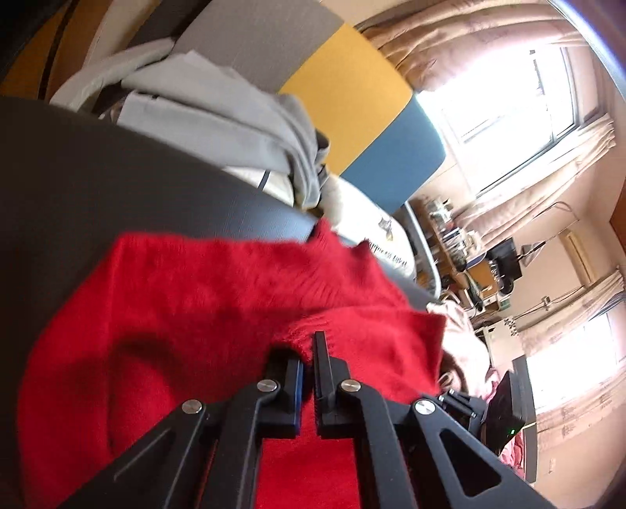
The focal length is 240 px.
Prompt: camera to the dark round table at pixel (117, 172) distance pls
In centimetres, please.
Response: The dark round table at pixel (117, 172) sits about 16.7 centimeters away.

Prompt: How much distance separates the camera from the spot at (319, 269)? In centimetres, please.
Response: It's 28.0 centimeters away.

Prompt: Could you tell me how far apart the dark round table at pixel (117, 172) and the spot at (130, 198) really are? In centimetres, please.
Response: Looks like 3.8 centimeters.

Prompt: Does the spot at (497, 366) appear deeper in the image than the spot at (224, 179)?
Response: Yes.

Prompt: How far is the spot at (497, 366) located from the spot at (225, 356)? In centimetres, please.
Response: roughly 333.2 centimeters

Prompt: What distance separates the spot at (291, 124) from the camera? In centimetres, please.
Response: About 55.1 centimeters.

